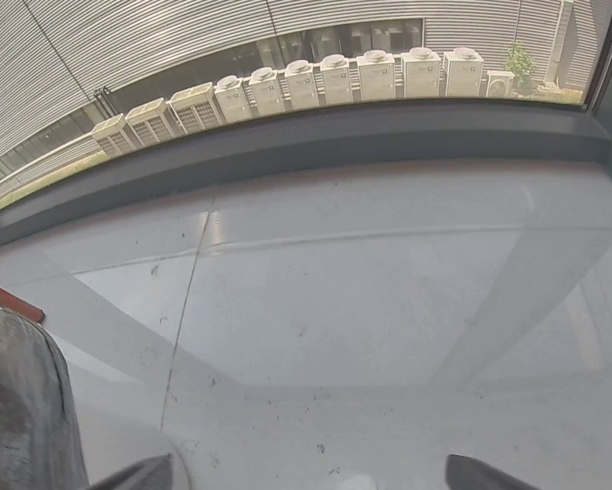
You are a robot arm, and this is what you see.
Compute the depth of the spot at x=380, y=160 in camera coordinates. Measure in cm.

Looks like 46.8 centimeters.

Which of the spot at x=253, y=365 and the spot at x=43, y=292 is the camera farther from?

The spot at x=43, y=292 is more distant.

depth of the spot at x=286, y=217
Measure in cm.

About 43.5 centimeters.

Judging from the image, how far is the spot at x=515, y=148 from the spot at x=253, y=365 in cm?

Close to 48.1 centimeters.

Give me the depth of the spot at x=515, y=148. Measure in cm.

It's 42.0 centimeters away.

